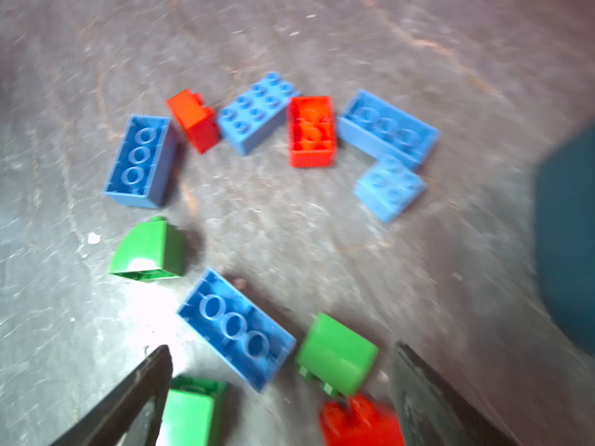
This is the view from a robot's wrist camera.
If the green brick @ (335,354) slides left in the image, does the sideways gap between it and the blue brick @ (236,329) get smaller? Answer: yes
A point one quarter of the way from the red brick @ (360,422) toward the blue brick @ (236,329) lies on which side of the red brick @ (360,422), right or left? Answer: left
